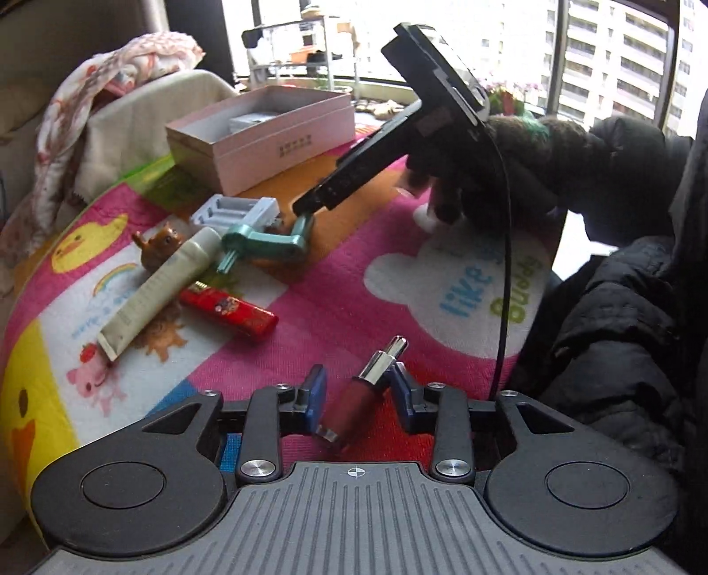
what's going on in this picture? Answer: a gripper is reaching toward a small tube on a colourful cartoon-patterned cloth, while someone in a dark jacket uses another black gripper on a teal object near some other small items.
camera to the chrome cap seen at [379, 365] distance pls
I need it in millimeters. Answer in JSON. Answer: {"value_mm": 141}
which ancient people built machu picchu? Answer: the inca built it in the 15th century.
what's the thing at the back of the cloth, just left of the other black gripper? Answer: it's an open pink box.
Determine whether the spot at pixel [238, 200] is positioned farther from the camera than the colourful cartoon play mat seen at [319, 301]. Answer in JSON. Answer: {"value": true}
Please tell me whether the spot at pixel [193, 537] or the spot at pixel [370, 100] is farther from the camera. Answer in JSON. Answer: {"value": "spot at pixel [370, 100]"}
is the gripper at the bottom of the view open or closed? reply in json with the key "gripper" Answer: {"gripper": "open"}
